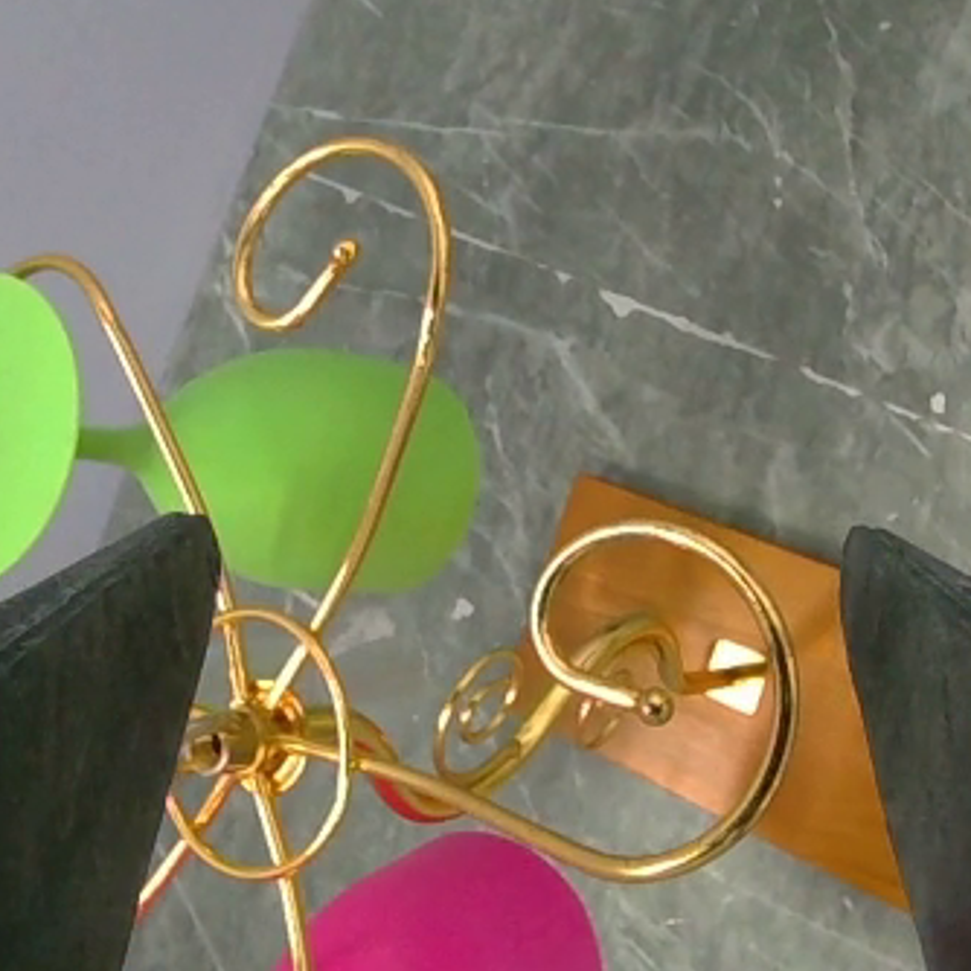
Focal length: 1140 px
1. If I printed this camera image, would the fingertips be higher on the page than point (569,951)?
Yes.
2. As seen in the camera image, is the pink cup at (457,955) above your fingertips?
No.
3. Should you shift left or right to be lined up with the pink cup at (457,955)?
For the pink cup at (457,955), it's left.
